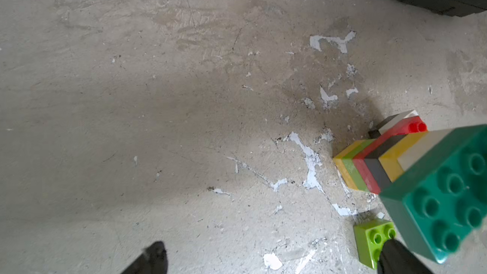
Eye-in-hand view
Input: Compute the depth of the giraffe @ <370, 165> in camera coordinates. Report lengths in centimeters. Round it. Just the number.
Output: 18
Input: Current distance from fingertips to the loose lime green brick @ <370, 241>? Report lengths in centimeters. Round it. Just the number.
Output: 16
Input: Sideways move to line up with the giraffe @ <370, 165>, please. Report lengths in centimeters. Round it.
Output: 7 right
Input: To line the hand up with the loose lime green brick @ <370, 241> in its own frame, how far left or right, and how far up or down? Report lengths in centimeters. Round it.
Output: 8 right and 11 down
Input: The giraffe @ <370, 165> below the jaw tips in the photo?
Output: no
